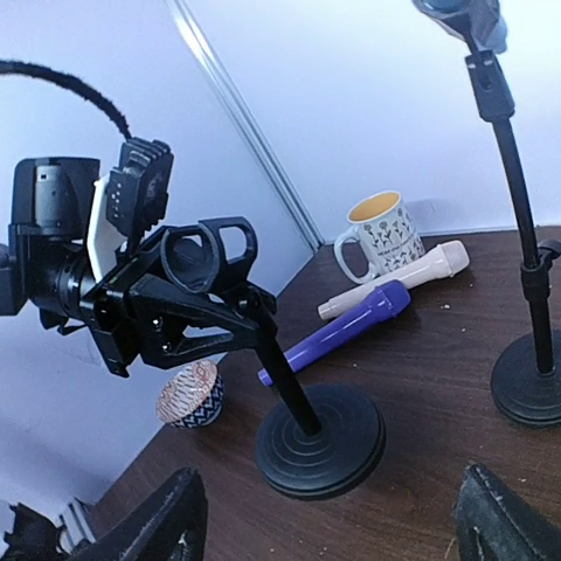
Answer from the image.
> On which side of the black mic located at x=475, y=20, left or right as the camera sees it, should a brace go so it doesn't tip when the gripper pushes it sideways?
right
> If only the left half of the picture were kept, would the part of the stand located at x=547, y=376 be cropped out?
yes
